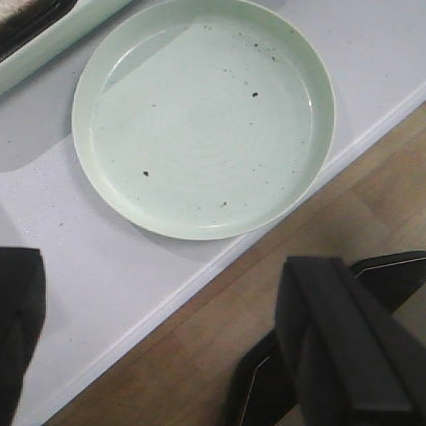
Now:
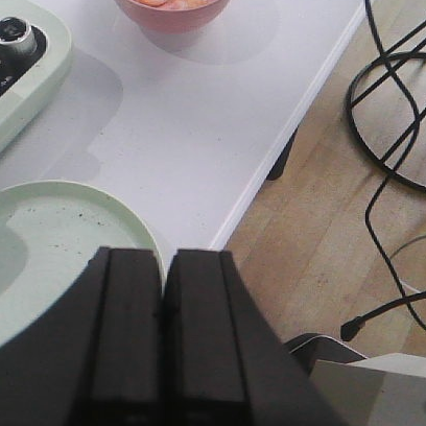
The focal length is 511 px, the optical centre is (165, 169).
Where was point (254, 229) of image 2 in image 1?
[403, 132]
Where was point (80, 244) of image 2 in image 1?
[249, 75]
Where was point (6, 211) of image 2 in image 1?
[182, 22]
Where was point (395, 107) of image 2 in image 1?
out of view
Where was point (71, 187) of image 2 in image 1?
[255, 11]
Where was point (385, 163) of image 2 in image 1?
out of view
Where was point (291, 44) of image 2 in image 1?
out of view
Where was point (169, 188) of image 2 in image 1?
[361, 39]
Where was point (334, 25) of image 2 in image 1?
out of view
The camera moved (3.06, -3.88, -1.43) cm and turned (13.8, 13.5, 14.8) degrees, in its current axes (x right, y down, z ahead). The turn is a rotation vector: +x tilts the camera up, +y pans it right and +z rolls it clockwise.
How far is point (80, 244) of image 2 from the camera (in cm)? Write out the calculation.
In image 1: (249, 75)
Lens distortion: small
With the camera's turn undone = (249, 75) rotated by (-13.8, -13.5, -14.8) degrees = (118, 196)
Disparity in y = 196 - 244 = -48 px
Pixels from centre = 196 - 169 = 27 px
Depth = (focal length * move down - pixels from centre * move ahead) / disparity = (511 * (-3.88) - 27 * (-1.43)) / (-48) = (-1982.68 - (-38.61)) / (-48) = -1944.07 / (-48) = 40.5 cm
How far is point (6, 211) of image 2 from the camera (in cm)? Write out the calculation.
In image 1: (182, 22)
Lens distortion: small
With the camera's turn undone = (182, 22) rotated by (-13.8, -13.5, -14.8) degrees = (40, 162)
Disparity in y = 162 - 211 = -49 px
Pixels from centre = 162 - 169 = -7 px
Depth = (focal length * move down - pixels from centre * move ahead) / disparity = (511 * (-3.88) - (-7) * (-1.43)) / (-49) = (-1982.68 - 10.01) / (-49) = -1992.69 / (-49) = 40.7 cm
